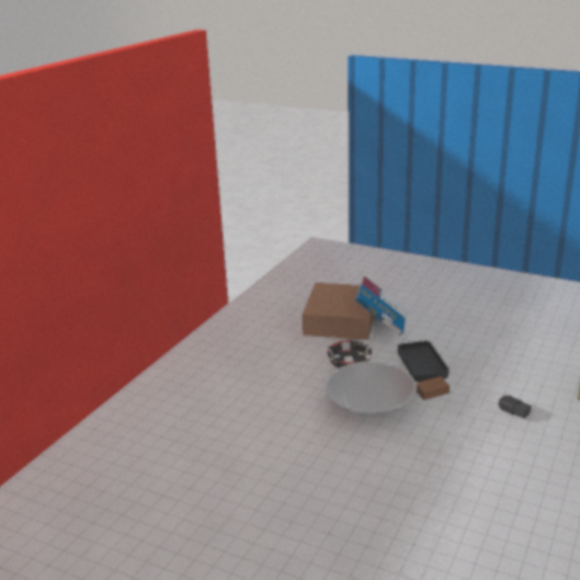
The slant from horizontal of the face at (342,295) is 0 degrees.
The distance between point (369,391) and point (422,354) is 11 centimeters.
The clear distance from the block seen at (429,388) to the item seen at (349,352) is 8 centimeters.
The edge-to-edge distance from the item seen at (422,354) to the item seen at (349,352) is 4 centimeters.
